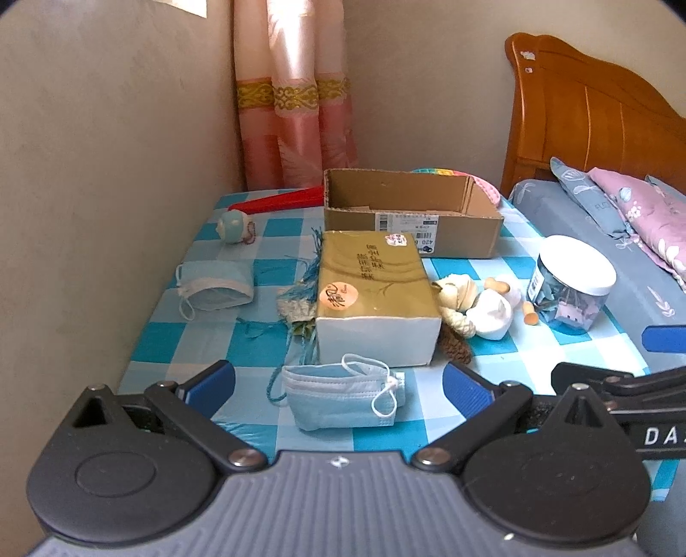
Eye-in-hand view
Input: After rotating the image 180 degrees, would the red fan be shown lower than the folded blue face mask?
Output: yes
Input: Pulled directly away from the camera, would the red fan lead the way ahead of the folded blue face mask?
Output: yes
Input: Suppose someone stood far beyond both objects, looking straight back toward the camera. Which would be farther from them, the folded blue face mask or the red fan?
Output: the folded blue face mask
